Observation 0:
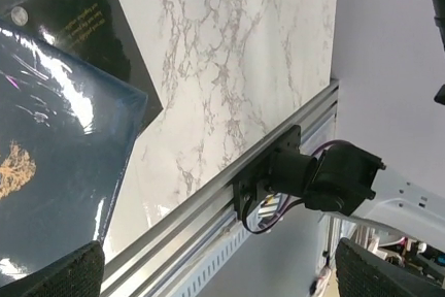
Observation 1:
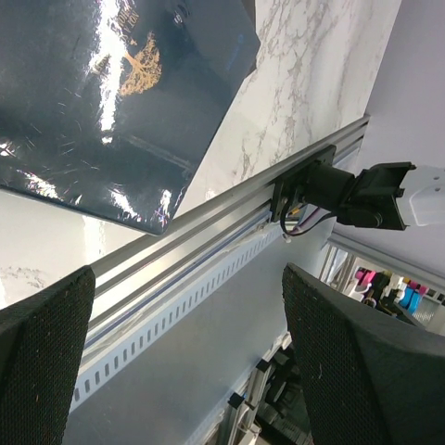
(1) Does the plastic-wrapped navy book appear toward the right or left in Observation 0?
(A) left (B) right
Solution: (A) left
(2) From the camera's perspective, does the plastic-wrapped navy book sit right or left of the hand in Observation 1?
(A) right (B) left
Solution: (B) left
